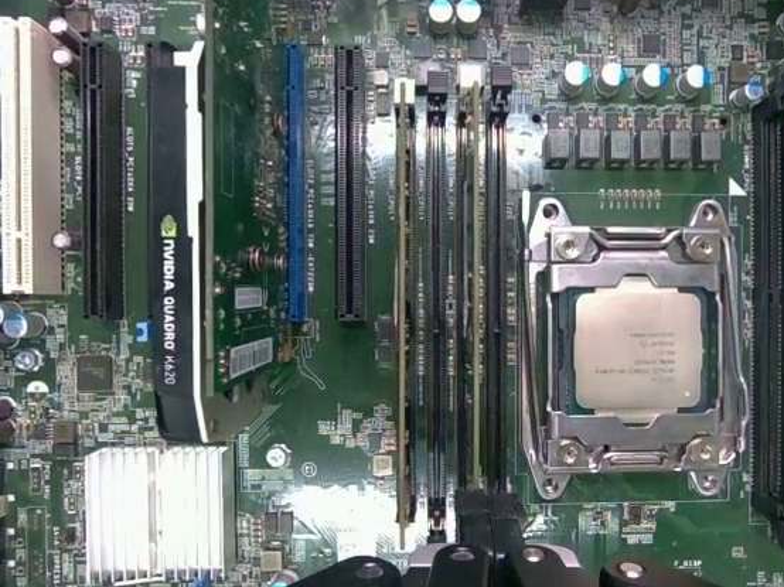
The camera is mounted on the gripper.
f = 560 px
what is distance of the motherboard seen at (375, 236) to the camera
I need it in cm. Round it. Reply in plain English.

The depth of the motherboard seen at (375, 236) is 19 centimeters.

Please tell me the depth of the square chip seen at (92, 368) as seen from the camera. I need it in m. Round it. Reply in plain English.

The square chip seen at (92, 368) sits 0.19 meters from the camera.

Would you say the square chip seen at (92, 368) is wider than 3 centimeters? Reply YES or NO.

NO

